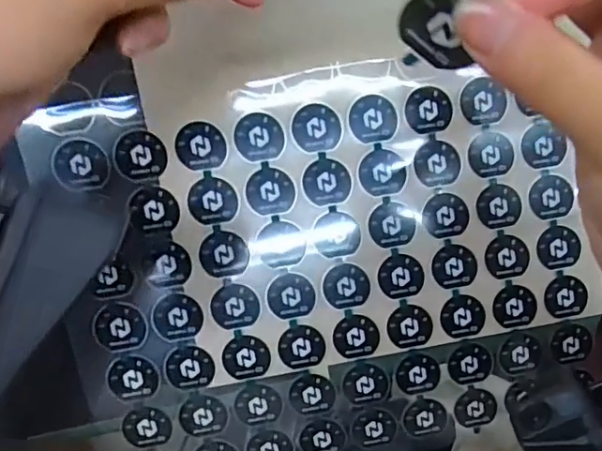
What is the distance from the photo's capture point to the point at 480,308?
27.1 cm

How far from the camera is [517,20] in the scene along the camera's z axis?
0.12 m

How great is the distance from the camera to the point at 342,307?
280 mm

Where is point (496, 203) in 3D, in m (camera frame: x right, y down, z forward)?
(0.104, -0.012, 0.272)

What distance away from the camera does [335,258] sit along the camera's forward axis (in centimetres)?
28.2

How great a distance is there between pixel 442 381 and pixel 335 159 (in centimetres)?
14.2

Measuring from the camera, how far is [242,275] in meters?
0.29

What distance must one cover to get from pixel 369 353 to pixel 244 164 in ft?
0.38

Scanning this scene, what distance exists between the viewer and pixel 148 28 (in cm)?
20.8

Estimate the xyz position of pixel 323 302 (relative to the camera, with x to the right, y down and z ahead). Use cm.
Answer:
(1.3, 4.1, 28.1)

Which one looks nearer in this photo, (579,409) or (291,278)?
(579,409)

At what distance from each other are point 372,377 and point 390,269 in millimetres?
59

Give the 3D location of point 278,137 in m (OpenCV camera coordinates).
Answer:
(-0.009, -0.043, 0.286)

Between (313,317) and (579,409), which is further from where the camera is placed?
(313,317)

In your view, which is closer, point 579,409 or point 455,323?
point 579,409

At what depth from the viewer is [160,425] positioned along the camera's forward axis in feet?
0.96

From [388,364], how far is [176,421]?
0.380ft

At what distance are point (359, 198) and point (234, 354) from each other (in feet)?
0.34

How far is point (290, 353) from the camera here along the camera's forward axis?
282mm

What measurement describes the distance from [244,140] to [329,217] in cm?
5.7

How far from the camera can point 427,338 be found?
274 millimetres
